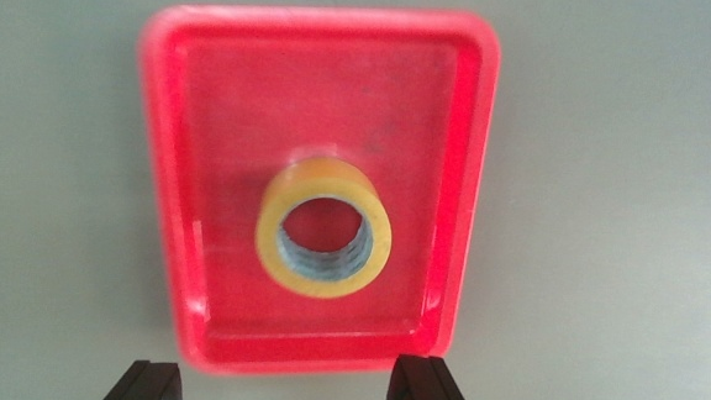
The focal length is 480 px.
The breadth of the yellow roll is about 10.6 cm.
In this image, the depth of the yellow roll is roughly 41.7 cm.
